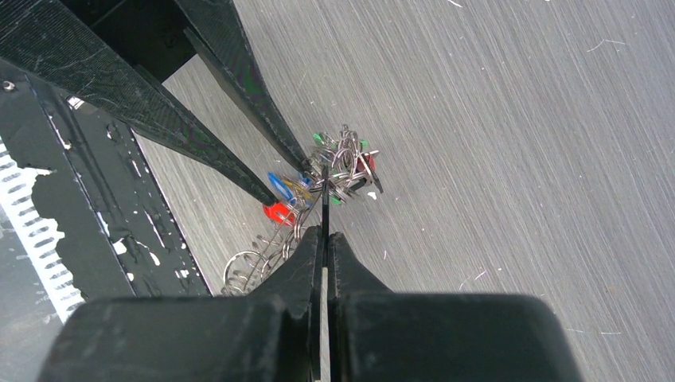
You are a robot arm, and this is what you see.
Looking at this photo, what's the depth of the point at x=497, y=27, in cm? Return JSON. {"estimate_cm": 40.1}
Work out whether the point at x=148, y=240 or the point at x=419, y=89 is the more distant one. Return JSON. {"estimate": "point at x=419, y=89"}
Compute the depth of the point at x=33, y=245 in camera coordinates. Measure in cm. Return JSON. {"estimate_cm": 31.3}
